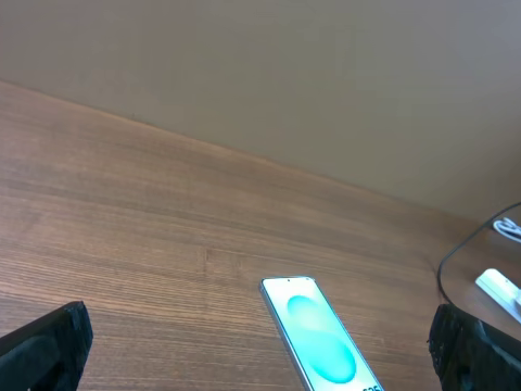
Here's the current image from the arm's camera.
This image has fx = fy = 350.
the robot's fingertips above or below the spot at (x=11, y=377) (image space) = above
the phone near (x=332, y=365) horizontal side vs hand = right
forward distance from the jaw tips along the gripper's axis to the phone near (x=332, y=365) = 5.5 inches
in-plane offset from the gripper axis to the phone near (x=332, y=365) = right by 2.3 inches; down by 7.7 inches
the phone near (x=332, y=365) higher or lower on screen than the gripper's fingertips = lower
